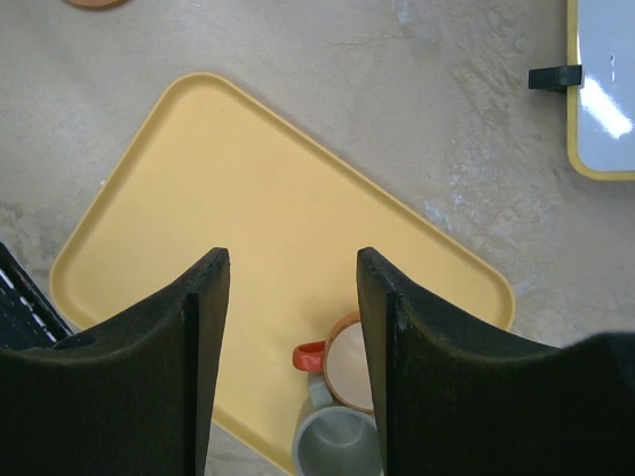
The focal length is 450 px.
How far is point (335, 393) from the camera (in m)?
0.293
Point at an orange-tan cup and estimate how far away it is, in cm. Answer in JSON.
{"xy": [348, 367], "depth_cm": 29.2}
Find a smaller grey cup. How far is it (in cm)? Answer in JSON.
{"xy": [334, 444], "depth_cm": 34.2}
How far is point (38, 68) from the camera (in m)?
0.343
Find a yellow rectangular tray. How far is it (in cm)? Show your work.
Position in the image: (254, 201)
Edge pixels: (218, 379), (362, 174)
Apparent span = √((362 − 218)² + (379 − 174)²) = 251 px
True span ≈ 19.6 cm
Distance = focal length × true span / apparent span = 450 × 19.6 / 251 = 35.1 cm
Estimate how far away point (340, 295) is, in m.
0.343
